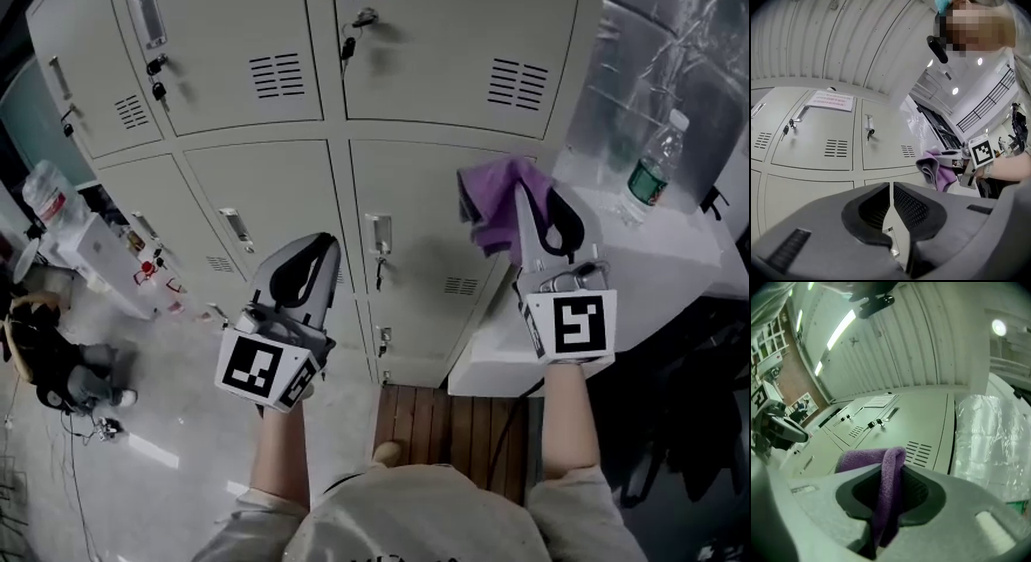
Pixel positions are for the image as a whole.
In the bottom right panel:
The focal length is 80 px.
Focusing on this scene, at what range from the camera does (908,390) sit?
153.1cm

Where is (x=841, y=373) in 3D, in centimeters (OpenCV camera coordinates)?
(-179.2, -175.9, 252.1)

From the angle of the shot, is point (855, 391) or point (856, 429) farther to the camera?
point (855, 391)

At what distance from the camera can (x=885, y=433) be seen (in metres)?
0.301

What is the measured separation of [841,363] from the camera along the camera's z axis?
217.7cm

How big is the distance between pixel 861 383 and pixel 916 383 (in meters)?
1.731

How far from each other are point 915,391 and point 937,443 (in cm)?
139.6

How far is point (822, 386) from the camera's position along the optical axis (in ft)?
12.782

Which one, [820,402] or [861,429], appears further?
[820,402]

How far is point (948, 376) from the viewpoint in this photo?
1.095 m

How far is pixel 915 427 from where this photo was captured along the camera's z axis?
27.3cm

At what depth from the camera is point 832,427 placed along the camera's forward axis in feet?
1.739

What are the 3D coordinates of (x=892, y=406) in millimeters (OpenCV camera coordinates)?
(7, -80, 435)

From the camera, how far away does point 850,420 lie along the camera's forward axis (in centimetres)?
49.4

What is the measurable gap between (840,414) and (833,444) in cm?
39.5

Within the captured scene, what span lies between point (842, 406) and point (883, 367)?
10.280 feet

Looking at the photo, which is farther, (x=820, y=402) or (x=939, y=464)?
(x=820, y=402)

